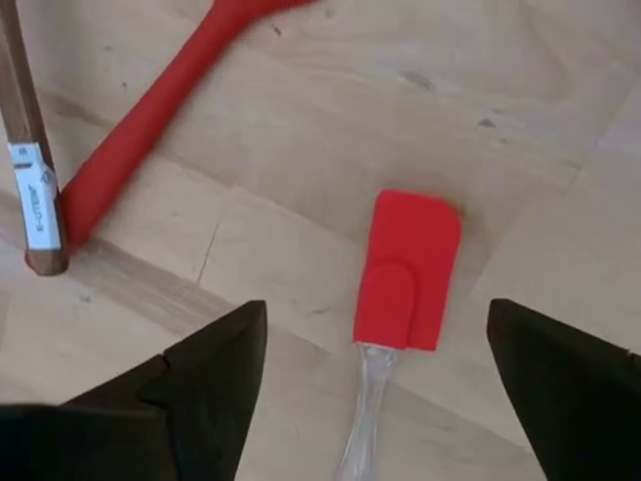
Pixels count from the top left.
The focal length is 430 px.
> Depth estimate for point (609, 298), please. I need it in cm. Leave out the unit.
15.2
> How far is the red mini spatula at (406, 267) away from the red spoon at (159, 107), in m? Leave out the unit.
0.107
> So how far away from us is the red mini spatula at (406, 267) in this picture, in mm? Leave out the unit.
156
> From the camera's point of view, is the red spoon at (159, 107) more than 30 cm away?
No
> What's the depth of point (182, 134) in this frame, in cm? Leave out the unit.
16.6
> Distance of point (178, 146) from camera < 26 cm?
Yes
